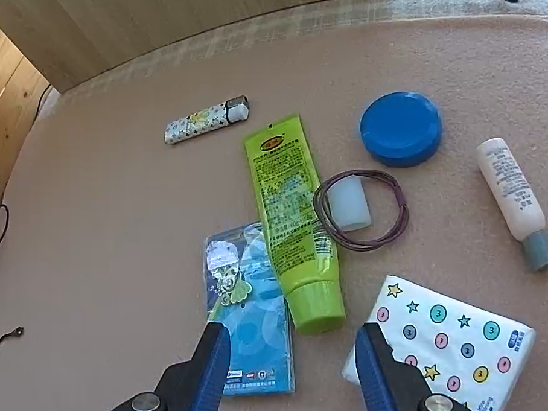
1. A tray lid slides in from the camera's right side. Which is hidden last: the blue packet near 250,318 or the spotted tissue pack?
The blue packet.
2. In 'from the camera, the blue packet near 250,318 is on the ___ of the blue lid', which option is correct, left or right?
Left.
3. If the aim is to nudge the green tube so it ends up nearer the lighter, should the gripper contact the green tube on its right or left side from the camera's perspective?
Right.
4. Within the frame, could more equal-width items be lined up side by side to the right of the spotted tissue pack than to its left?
No.
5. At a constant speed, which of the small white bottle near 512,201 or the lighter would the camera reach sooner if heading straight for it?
The small white bottle.
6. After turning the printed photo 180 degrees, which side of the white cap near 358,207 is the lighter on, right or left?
Right.
